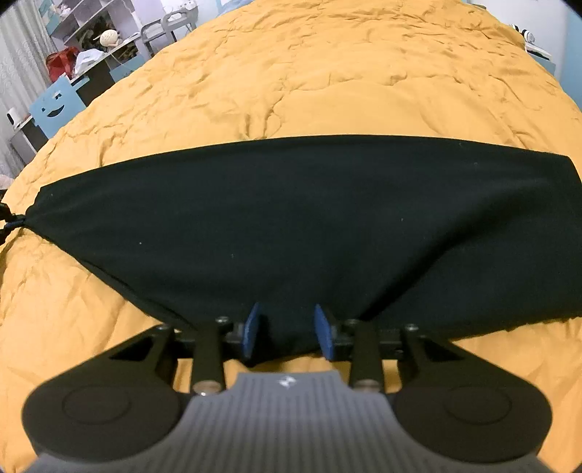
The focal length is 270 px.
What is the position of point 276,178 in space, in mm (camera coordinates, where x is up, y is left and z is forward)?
(62, 14, 251)

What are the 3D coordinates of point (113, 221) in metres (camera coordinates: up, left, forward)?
(0.027, 0.212, 0.273)

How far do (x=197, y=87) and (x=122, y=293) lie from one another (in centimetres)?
51.0

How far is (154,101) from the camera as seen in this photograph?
53.9 centimetres

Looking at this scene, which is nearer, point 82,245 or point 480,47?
point 82,245

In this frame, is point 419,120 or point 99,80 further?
point 99,80

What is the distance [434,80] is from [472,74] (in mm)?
133

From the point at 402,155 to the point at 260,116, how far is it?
21.4 cm

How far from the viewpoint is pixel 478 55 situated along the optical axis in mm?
412

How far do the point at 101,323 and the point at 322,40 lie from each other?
2.542ft

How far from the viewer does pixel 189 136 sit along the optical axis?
36.8 centimetres

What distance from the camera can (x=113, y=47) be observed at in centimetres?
124.2

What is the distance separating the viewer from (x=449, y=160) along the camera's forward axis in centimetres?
22.1

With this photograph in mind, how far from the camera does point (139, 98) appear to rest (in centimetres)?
59.5

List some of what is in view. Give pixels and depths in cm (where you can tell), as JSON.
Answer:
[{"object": "smiling face cut-out", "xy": [54, 106]}, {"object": "small stand", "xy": [538, 54]}, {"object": "point", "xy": [22, 220]}, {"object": "mustard-yellow bedcover", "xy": [327, 73], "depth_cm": 40.8}]

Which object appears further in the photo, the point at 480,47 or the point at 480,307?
the point at 480,47

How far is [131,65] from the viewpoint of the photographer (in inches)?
55.66

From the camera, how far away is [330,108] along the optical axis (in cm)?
32.6
